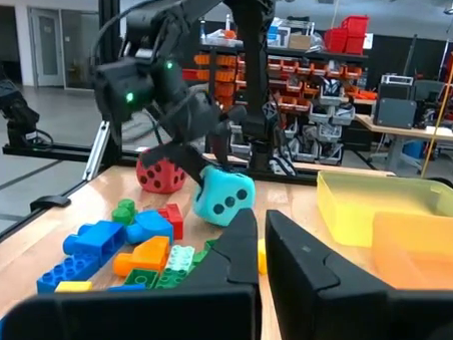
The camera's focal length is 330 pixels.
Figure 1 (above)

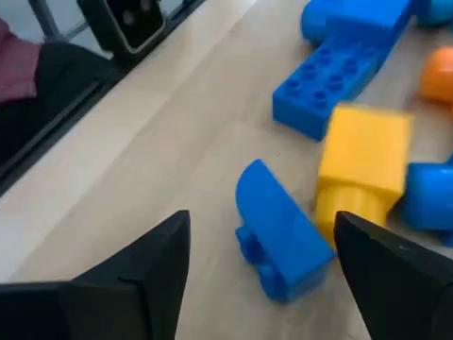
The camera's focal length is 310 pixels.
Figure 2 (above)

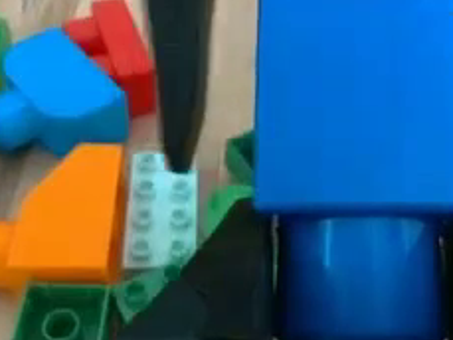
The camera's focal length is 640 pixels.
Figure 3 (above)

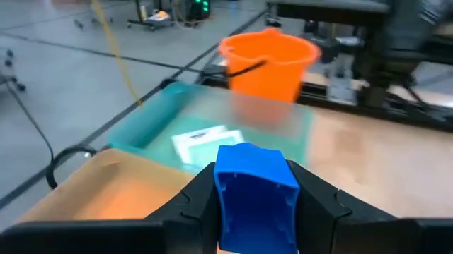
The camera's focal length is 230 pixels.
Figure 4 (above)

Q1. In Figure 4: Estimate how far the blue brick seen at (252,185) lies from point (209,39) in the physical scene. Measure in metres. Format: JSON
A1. {"result_m": 3.69}

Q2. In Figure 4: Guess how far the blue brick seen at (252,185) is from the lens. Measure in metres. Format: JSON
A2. {"result_m": 0.08}

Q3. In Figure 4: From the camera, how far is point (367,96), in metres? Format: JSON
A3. {"result_m": 0.45}

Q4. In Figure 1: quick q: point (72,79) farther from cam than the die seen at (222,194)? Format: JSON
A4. {"result": true}

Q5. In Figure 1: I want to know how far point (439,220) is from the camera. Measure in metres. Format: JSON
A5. {"result_m": 0.47}

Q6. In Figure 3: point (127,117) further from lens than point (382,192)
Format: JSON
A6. {"result": true}

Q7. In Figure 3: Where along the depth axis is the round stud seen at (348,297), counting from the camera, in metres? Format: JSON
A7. {"result_m": 0.09}

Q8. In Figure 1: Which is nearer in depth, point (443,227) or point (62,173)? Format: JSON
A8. {"result": "point (443,227)"}

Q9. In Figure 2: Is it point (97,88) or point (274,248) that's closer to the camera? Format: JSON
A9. {"result": "point (274,248)"}

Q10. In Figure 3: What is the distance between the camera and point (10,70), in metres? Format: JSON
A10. {"result_m": 0.32}

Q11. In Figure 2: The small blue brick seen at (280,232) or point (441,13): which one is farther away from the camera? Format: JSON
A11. {"result": "point (441,13)"}

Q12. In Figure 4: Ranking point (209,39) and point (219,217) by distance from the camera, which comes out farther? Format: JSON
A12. {"result": "point (209,39)"}

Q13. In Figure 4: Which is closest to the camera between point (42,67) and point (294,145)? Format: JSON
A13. {"result": "point (294,145)"}

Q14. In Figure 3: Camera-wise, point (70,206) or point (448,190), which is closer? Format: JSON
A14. {"result": "point (448,190)"}

